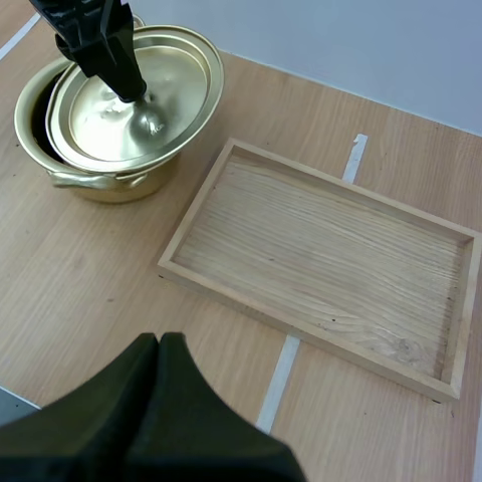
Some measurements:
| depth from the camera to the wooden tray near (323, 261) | 36.0cm |
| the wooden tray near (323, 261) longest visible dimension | 26.0cm |
